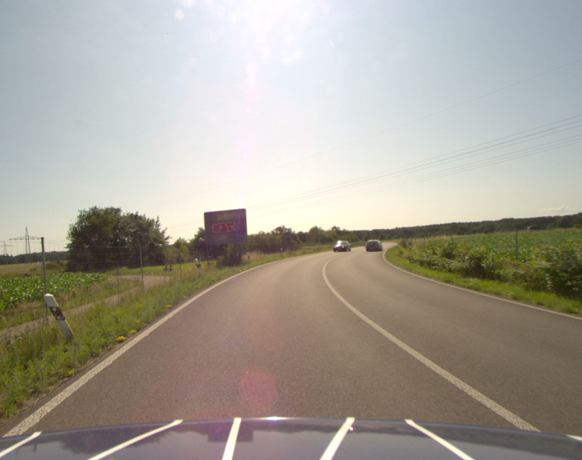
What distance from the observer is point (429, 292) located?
11.8 metres

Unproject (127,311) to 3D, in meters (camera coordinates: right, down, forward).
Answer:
(-4.08, 2.02, 7.68)

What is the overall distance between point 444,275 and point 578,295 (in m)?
6.39

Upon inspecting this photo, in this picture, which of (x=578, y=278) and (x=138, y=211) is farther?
(x=138, y=211)

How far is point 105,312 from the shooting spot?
7.63 m

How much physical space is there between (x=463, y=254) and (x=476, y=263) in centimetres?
280

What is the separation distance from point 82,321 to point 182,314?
7.31 ft

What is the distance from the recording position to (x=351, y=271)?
1896cm

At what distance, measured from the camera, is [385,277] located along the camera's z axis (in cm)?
1635

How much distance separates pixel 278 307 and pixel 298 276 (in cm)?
760

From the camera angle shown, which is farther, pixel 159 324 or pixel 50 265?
pixel 50 265

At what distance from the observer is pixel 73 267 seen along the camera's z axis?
37868 mm

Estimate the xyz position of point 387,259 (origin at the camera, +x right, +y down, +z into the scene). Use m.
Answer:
(7.89, 2.50, 29.86)

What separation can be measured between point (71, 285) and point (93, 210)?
30267 millimetres

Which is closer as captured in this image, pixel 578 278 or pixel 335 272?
pixel 578 278

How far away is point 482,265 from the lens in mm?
14152

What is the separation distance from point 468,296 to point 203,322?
28.0ft

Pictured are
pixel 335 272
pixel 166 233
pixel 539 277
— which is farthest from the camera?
pixel 166 233

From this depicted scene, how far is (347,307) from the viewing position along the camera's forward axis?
895 centimetres

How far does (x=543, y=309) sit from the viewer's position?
920cm

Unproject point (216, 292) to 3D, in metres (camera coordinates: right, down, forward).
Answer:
(-2.68, 2.20, 11.44)

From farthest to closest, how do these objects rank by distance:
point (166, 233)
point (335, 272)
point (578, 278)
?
point (166, 233) > point (335, 272) > point (578, 278)

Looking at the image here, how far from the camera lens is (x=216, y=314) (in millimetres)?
7840
